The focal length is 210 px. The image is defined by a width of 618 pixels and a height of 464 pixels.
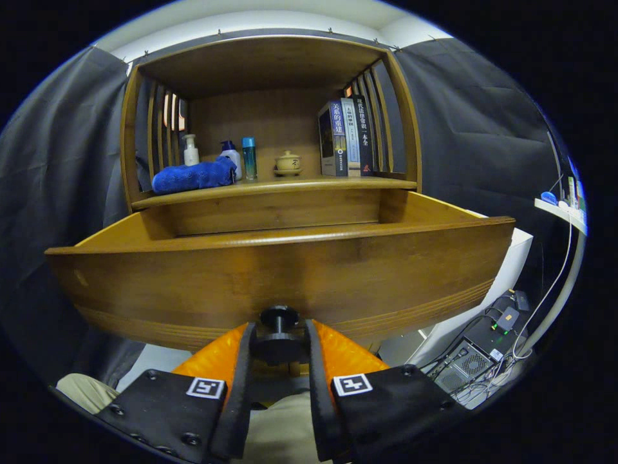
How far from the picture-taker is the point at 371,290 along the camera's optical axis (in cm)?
15.0

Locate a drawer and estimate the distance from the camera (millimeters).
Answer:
[280, 277], 136 millimeters

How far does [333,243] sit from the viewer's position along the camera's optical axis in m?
0.13

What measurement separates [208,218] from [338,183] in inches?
11.54

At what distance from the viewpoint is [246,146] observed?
1.756 feet

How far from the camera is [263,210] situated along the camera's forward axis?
1.456 ft

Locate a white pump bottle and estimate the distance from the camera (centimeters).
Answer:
[190, 150], 49.9 centimeters

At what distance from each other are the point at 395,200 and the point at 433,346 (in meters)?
0.57

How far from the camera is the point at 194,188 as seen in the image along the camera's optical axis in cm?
37.6

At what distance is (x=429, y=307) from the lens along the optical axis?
0.17 meters

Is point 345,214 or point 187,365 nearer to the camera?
point 187,365

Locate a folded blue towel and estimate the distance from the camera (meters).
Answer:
[194, 176], 0.352 meters

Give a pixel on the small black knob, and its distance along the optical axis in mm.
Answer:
(279,319), 138 mm

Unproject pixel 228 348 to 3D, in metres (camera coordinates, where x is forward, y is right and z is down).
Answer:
(0.094, -0.042, 0.075)

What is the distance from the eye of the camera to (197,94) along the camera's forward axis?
473 millimetres

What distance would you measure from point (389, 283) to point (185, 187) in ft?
1.31

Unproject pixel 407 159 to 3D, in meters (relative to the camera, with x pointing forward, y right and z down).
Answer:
(0.364, 0.200, -0.164)

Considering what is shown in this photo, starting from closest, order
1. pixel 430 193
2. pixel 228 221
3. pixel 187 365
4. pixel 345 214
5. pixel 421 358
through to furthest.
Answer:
1. pixel 187 365
2. pixel 228 221
3. pixel 345 214
4. pixel 421 358
5. pixel 430 193

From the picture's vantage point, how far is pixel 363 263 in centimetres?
14.1

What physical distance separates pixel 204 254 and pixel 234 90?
27.57 inches

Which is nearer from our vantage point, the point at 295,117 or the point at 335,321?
the point at 335,321

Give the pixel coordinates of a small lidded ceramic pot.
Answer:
[288,163]

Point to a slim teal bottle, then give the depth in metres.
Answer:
[248, 158], 0.556 metres
